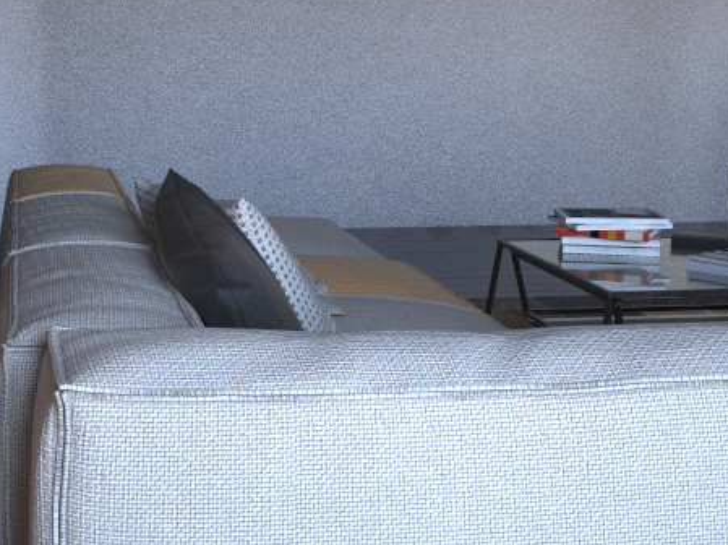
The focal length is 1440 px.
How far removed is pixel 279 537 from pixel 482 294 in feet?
12.7

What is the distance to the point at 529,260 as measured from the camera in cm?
390

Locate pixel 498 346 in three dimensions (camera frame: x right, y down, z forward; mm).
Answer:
(154, 85, 1710)

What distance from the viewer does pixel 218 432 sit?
5.04 feet

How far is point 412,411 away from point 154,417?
28 centimetres

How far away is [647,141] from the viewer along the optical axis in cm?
719

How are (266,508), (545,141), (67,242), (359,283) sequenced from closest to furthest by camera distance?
(266,508) → (67,242) → (359,283) → (545,141)

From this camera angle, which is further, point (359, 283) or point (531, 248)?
point (531, 248)

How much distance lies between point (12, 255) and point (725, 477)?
1.26 metres

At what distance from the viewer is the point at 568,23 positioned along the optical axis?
6.99m

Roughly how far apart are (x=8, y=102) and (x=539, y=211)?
8.54 ft

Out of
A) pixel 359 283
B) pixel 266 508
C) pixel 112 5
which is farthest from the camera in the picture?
pixel 112 5

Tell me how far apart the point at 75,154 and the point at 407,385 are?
5.17 metres

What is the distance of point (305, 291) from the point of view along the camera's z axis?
2.52 meters

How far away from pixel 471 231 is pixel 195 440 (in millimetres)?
5422

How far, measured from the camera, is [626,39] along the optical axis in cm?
707

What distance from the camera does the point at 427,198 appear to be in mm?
6985

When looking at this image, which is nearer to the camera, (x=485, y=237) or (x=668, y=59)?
(x=485, y=237)

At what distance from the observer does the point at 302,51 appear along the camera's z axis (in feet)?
22.0

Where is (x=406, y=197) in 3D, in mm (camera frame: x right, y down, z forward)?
(198, -363, 6957)

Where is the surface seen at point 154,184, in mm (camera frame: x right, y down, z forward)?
(-403, -170, 2750)

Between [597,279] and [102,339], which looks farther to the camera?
[597,279]

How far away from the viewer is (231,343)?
162 centimetres
